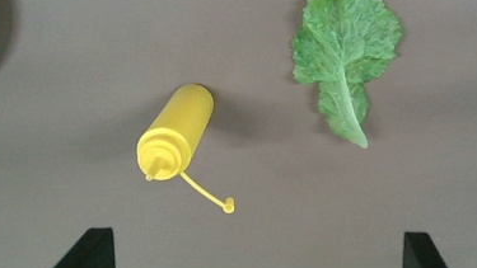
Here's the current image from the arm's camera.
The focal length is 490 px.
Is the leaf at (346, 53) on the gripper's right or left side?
right

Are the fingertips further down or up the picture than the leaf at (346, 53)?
Down

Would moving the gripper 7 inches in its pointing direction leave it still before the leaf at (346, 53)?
Yes

